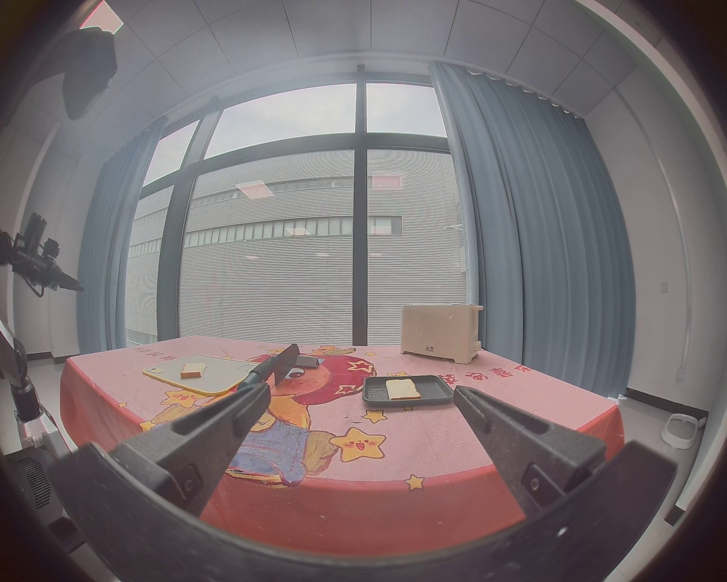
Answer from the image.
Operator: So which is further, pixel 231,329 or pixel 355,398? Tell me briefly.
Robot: Pixel 231,329.
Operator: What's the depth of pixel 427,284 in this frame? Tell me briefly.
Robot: It's roughly 1.036 meters from the lens.
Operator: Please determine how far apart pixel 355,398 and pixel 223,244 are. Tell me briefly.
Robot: I get 1.385 meters.
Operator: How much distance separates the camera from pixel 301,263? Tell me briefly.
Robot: Pixel 301,263 sits about 1.113 meters away.
